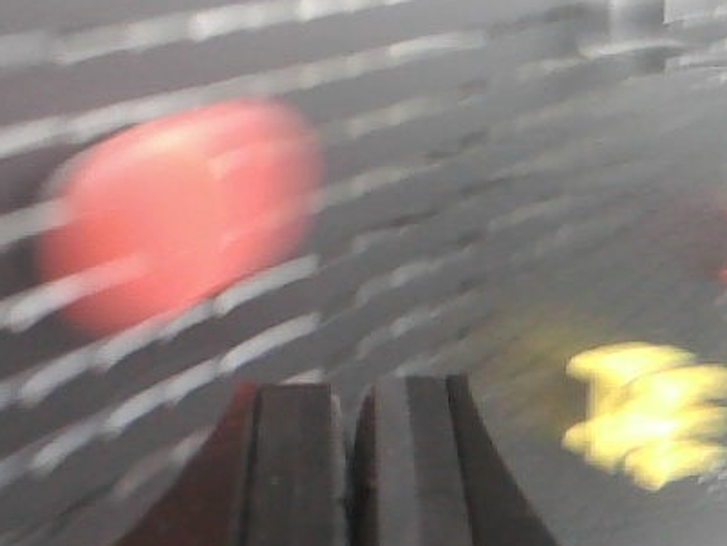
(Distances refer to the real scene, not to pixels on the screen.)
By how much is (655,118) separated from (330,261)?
189mm

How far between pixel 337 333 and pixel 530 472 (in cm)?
14.1

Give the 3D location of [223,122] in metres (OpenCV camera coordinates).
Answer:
(-0.029, -0.031, 0.181)

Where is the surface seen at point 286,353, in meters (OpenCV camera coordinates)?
(-0.021, 0.021, 0.238)

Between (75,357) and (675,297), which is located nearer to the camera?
(75,357)

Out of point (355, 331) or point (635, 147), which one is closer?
point (355, 331)

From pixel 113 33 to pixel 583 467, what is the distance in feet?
0.951

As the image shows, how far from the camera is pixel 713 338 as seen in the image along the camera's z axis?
1.557 ft

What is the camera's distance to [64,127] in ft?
0.574

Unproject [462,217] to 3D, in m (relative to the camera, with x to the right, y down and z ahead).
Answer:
(0.031, -0.018, 0.282)

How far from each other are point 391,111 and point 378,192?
0.023m

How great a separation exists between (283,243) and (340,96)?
0.041 meters

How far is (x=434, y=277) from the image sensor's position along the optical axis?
0.914ft

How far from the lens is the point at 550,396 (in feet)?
1.161

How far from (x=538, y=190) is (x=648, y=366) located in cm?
9.8

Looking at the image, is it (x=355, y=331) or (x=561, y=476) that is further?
(x=561, y=476)

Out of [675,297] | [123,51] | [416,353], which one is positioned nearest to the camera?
[123,51]

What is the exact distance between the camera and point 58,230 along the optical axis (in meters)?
0.181

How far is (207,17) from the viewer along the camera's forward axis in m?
0.193

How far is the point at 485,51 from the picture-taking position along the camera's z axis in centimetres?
27.0

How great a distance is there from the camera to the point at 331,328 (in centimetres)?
24.9

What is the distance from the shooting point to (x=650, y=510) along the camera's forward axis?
0.462m

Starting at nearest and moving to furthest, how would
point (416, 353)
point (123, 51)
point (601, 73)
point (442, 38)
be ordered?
point (123, 51)
point (442, 38)
point (416, 353)
point (601, 73)
